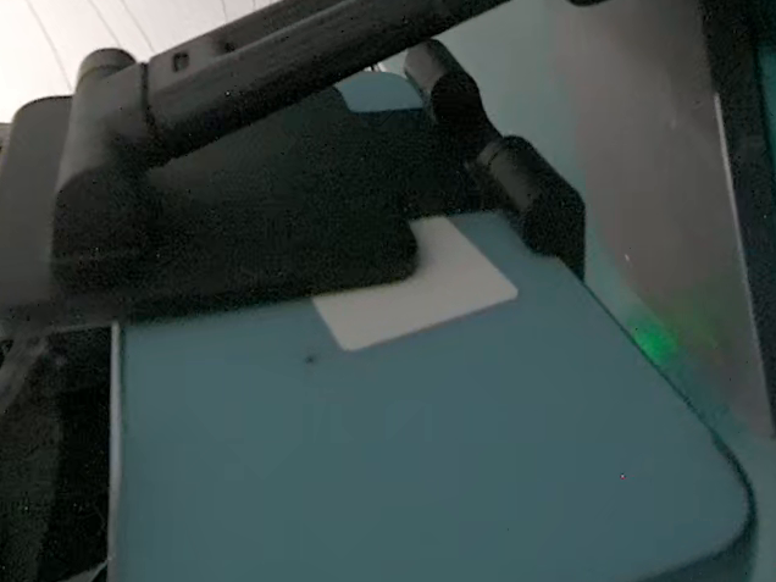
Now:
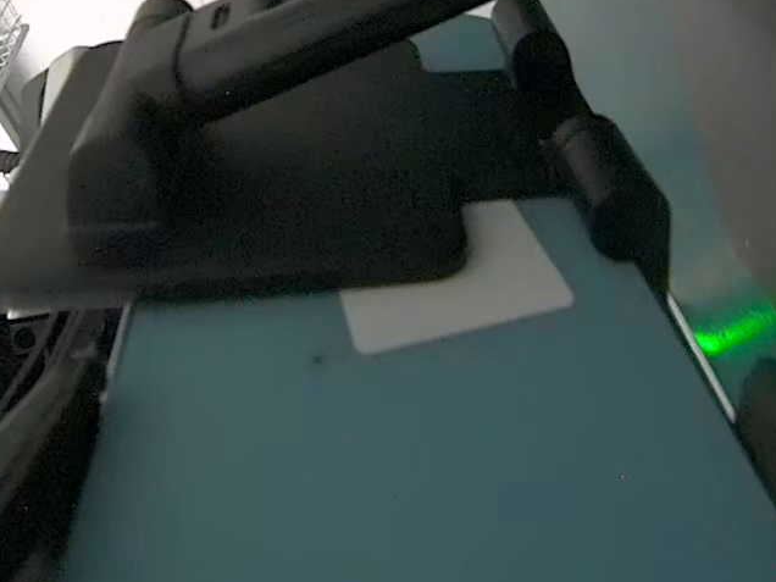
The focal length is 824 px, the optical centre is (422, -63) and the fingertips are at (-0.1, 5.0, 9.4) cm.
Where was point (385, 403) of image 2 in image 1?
[367, 391]
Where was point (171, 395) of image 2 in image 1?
[171, 400]
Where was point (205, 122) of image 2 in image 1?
[173, 157]
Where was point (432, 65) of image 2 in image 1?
[357, 106]
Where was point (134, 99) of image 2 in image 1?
[108, 137]
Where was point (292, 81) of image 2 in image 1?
[255, 115]
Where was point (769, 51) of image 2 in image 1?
[647, 74]
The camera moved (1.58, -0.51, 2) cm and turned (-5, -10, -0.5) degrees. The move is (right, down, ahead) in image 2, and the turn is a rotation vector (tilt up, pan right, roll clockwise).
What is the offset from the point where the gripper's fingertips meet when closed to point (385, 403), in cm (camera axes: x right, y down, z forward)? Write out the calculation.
Same point in image 1: (367, 391)
Lens distortion: small
With the camera's turn undone = (367, 391) rotated by (5, 10, 0.5) degrees = (507, 303)
Disparity in x = 507 - 385 = 122 px
Pixels from centre = 507 - 422 = 85 px
Depth = (focal length * move right - pixels from centre * move ahead) / disparity = (824 * 1.58 - 85 * 2) / 122 = (1301.92 - 170) / 122 = 1131.92 / 122 = 9.3 cm
Right of the camera: about -0.4 cm
Down from the camera: about 4.9 cm
From the fingertips = (right, down, depth) - fingertips = (-0.4, 4.9, 9.3) - (-0.1, 5.0, 9.4) = (-0.3, -0.1, -0.1) cm
Is that point where the fingertips would close? yes
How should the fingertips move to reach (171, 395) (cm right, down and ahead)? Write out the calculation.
Same point in image 1: (171, 400)
Lens distortion: small
With the camera's turn undone = (171, 400) rotated by (5, 10, 0.5) degrees = (326, 294)
Disparity in x = 326 - 171 = 155 px
Pixels from centre = 326 - 422 = -96 px
Depth = (focal length * move right - pixels from centre * move ahead) / disparity = (824 * 1.58 - (-96) * 2) / 155 = (1301.92 - (-192)) / 155 = 1493.92 / 155 = 9.6 cm
Right of the camera: about -3.0 cm
Down from the camera: about 5.0 cm
From the fingertips = (right, down, depth) - fingertips = (-3.0, 5.0, 9.6) - (-0.1, 5.0, 9.4) = (-2.9, 0.0, 0.2) cm
Is that point where the fingertips would close? maybe
